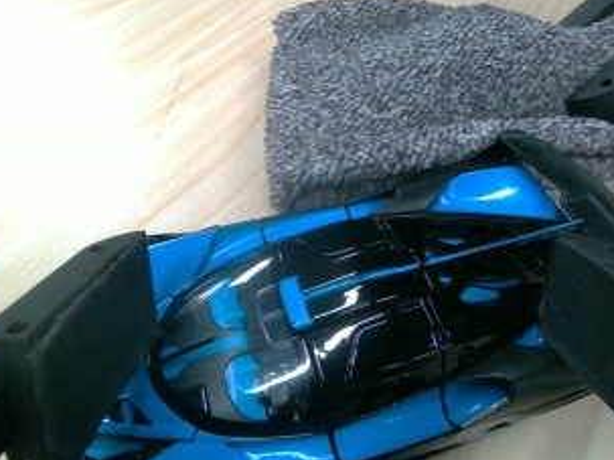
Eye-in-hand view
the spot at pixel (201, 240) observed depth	109 millimeters
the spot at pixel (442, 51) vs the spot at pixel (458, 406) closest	the spot at pixel (458, 406)
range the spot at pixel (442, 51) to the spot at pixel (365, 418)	112 millimeters
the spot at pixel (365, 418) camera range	87 millimeters
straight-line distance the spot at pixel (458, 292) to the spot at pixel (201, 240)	61 millimeters
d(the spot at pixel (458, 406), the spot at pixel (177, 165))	119 millimeters
